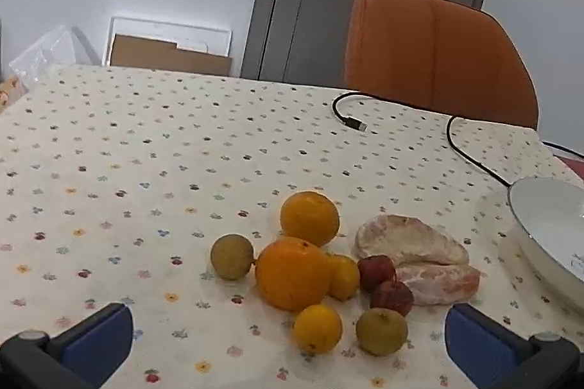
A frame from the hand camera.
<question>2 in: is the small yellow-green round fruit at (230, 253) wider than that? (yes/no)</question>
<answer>No</answer>
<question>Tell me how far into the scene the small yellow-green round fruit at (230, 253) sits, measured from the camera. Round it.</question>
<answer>27 cm</answer>
